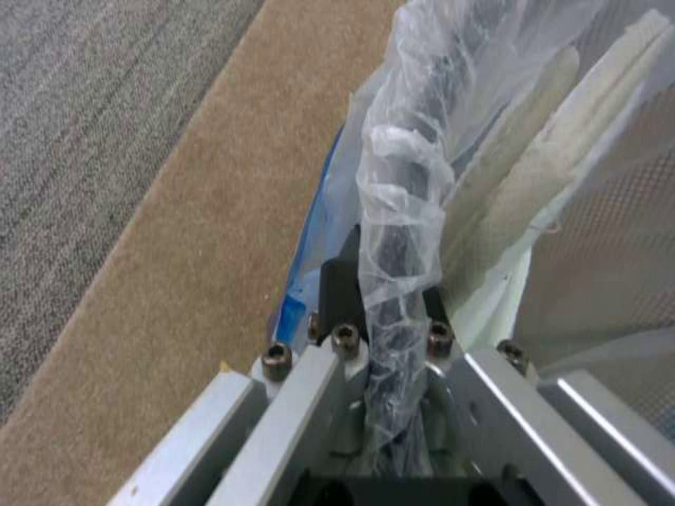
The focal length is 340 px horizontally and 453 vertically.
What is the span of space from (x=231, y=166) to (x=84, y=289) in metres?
0.180

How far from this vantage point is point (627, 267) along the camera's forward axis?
19.1 centimetres

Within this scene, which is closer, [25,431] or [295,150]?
[25,431]

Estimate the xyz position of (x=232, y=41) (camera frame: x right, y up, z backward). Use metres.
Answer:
(-0.146, 0.225, -0.474)

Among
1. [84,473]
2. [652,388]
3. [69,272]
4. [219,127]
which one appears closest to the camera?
[652,388]

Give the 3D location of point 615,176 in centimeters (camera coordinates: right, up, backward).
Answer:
(15.2, 3.3, -18.4)

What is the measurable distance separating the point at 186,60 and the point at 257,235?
21.7 centimetres

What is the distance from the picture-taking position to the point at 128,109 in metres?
0.415

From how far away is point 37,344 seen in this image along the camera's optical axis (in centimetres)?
32.3

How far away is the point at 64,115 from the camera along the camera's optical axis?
397mm

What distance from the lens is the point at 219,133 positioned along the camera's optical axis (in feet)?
1.386

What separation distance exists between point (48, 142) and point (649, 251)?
1.784 ft

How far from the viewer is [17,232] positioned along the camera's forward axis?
13.67 inches

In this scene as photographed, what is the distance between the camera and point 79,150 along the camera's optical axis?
387 millimetres

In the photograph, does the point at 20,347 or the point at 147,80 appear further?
the point at 147,80

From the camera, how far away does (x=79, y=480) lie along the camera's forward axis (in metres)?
0.292

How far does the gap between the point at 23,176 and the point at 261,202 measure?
10.03 inches

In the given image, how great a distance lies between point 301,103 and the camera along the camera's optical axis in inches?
18.03

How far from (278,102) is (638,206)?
0.384 m

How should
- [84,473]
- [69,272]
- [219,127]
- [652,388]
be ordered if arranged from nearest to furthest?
[652,388]
[84,473]
[69,272]
[219,127]

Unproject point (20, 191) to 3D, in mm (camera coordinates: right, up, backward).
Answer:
(-338, 53, -361)

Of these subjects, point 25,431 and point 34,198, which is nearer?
point 25,431

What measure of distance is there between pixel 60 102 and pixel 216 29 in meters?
0.205
